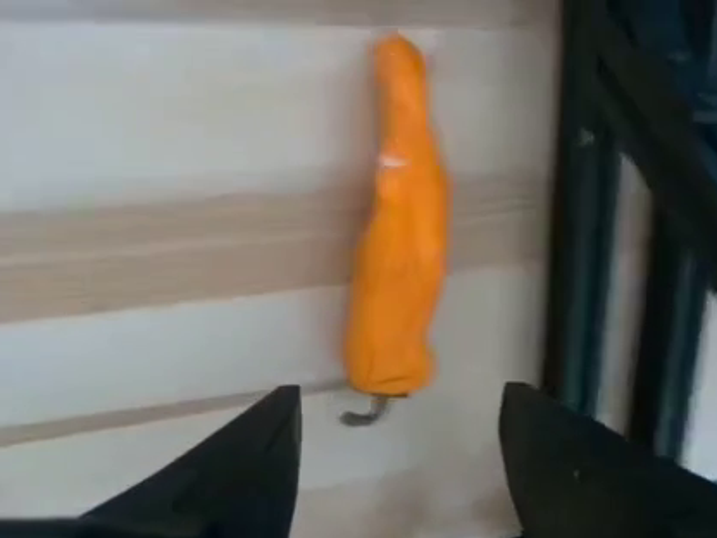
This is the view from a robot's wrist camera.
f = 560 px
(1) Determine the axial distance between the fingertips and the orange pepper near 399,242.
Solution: 9.5 cm
